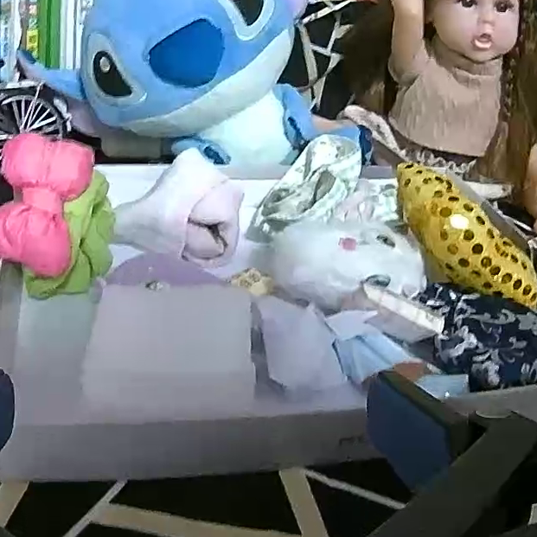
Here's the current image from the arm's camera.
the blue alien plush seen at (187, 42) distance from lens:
38.2 cm
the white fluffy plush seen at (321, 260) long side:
8.0 cm
